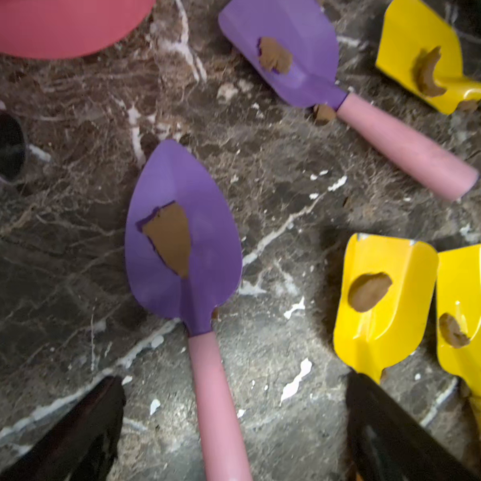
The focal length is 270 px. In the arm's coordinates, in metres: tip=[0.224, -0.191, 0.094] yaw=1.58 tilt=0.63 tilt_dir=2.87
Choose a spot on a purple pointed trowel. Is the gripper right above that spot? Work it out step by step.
Purple pointed trowel: pixel (215, 257)
Going straight down, the gripper lands at: (208, 339)
Gap right in the picture ≈ 0.004 m
Gap up in the picture ≈ 0.046 m
Picture right, in the arm's axes = (cos(yaw), sin(yaw)) = (cos(1.58), sin(1.58)) = (-0.009, 1.000)
Picture up, in the arm's axes = (-sin(yaw), cos(yaw)) = (-1.000, -0.009)
Move = gap right × picture right + gap up × picture up = 0.004 × (-0.009, 1.000) + 0.046 × (-1.000, -0.009) = (-0.046, 0.004) m
Goal = tip + move = (0.224, -0.191) + (-0.046, 0.004) = (0.178, -0.187) m
Length of the move = √((-0.046)² + 0.004²) = 0.046 m
Lined up (within 0.02 m)? 0.046 ≥ 0.02, so no
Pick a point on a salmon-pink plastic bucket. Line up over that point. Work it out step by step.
Salmon-pink plastic bucket: pixel (40, 25)
Going straight down, the gripper lands at: (208, 339)
Gap right in the picture ≈ -0.095 m
Gap up in the picture ≈ 0.159 m
Picture right, in the arm's axes = (cos(yaw), sin(yaw)) = (cos(1.58), sin(1.58)) = (-0.009, 1.000)
Picture up, in the arm's axes = (-sin(yaw), cos(yaw)) = (-1.000, -0.009)
Move = gap right × picture right + gap up × picture up = -0.095 × (-0.009, 1.000) + 0.159 × (-1.000, -0.009) = (-0.158, -0.096) m
Goal = tip + move = (0.224, -0.191) + (-0.158, -0.096) = (0.066, -0.287) m
Length of the move = √((-0.158)² + (-0.096)²) = 0.185 m
Lined up before the move (within 0.02 m)? 0.185 ≥ 0.02, so no
